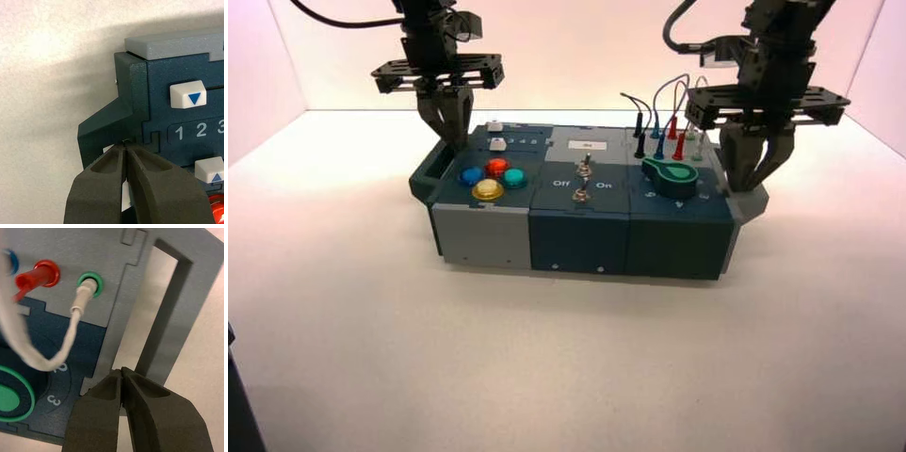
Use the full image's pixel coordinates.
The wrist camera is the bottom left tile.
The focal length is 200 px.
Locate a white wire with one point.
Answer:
[12,328]

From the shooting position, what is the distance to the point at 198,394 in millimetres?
241

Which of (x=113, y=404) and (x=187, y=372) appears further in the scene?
(x=187, y=372)

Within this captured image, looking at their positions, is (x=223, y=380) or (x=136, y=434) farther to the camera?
(x=223, y=380)

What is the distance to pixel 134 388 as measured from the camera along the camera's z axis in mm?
100

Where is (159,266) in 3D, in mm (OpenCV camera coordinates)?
(44, -68, 184)

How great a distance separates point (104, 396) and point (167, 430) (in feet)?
0.101

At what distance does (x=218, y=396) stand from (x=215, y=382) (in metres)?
0.022

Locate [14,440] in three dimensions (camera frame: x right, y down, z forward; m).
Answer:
(-0.143, 0.148, 0.287)

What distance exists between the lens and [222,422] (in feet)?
0.850

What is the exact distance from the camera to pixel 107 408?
0.257 feet

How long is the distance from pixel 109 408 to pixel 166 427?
2.2cm

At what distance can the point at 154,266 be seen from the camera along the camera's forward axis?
184 mm

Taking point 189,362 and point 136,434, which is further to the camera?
point 189,362

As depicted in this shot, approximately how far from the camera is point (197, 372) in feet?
0.752

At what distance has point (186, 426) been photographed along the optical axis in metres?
0.071

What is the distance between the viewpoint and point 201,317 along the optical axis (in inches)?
7.97
